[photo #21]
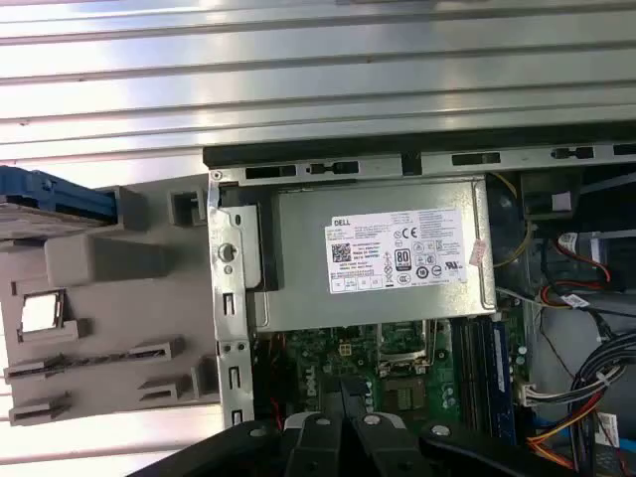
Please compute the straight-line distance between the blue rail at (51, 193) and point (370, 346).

Going straight from the blue rail at (51, 193) to point (370, 346) covers 27.4 cm.

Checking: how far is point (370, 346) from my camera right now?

From where the picture was taken, point (370, 346) is about 35.7 cm away.

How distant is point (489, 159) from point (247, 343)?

The segment joining point (247, 343) and point (489, 159) has a length of 16.3 cm.

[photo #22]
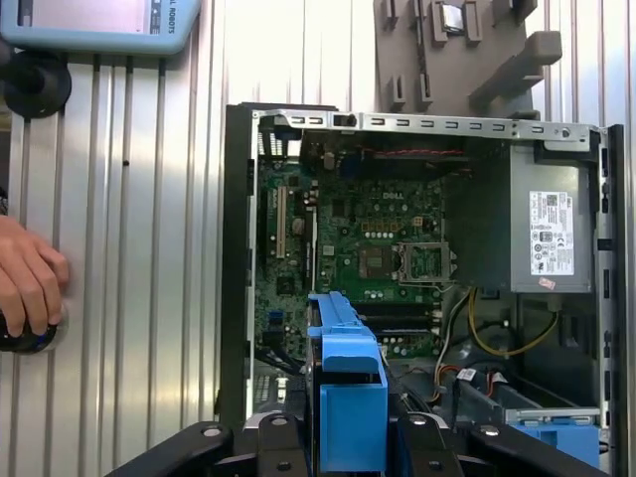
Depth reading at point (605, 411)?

The camera sees point (605, 411) at a depth of 35.3 cm.

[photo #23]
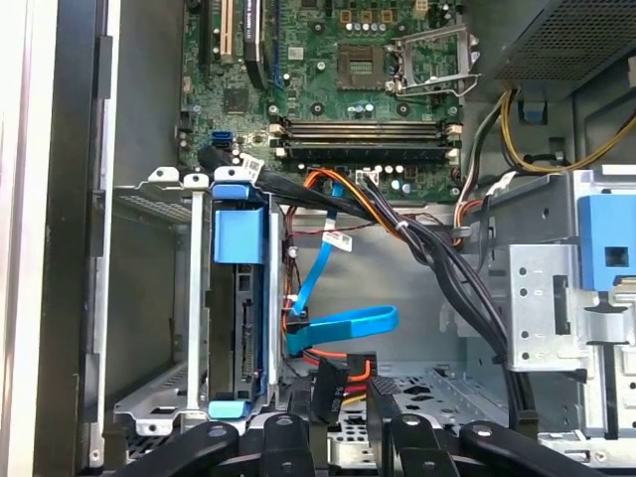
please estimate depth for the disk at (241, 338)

Seen from the camera, the disk at (241, 338) lies at a depth of 19.5 cm.

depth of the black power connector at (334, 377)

The camera sees the black power connector at (334, 377) at a depth of 16.0 cm.

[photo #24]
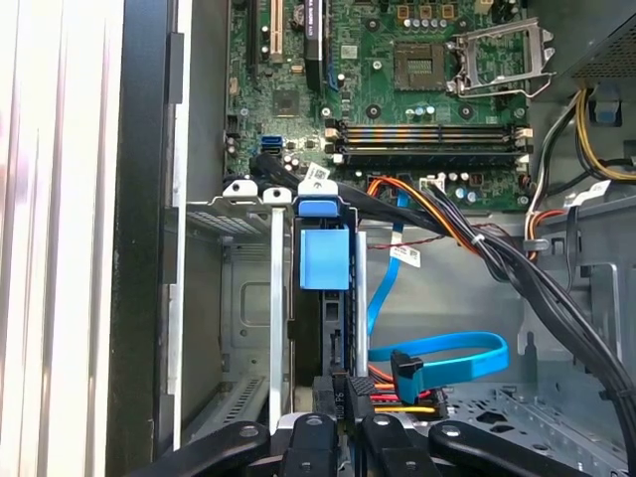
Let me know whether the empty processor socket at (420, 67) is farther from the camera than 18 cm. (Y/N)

Y

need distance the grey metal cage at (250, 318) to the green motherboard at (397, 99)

As the crow flies, the grey metal cage at (250, 318) to the green motherboard at (397, 99) is 21.5 cm.

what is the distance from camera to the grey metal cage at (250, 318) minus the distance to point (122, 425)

With point (122, 425) set to zero depth, the grey metal cage at (250, 318) sits at 17.1 cm.

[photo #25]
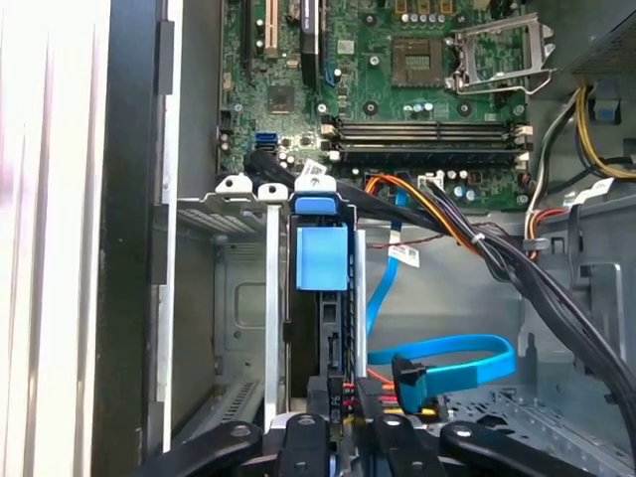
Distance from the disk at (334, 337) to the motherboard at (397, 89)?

A straight line from the motherboard at (397, 89) to the disk at (334, 337) would be 22.7 cm long.

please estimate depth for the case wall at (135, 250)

Seen from the camera, the case wall at (135, 250) lies at a depth of 14.7 cm.

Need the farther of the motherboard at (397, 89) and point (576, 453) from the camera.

For the motherboard at (397, 89) versus point (576, 453), the deeper object is the motherboard at (397, 89).

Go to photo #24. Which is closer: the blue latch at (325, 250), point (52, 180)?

Comparing the blue latch at (325, 250) and point (52, 180), the smaller distance from the camera belongs to the blue latch at (325, 250).

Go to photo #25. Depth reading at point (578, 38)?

The camera's distance to point (578, 38) comes out to 26.1 cm.

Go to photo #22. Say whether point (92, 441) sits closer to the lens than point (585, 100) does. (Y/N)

Y

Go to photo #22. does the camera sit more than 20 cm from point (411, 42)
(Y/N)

Y

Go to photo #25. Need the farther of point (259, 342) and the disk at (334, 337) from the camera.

Of the pair point (259, 342) and the disk at (334, 337), the one farther out is point (259, 342).

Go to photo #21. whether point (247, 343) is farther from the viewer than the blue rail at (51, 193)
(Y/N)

N

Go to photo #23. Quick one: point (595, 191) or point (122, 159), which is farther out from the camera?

Looking at point (122, 159) and point (595, 191), the one further back is point (122, 159).

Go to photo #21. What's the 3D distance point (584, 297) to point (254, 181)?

Point (584, 297) and point (254, 181) sit about 25.7 cm from each other.

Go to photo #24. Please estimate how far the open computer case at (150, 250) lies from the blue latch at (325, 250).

distance from the open computer case at (150, 250) to the blue latch at (325, 250) is roughly 7.1 cm

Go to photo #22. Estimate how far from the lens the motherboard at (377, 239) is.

The motherboard at (377, 239) is at a depth of 49.2 cm.

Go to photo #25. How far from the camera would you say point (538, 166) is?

Looking through the camera, point (538, 166) is about 31.3 cm away.

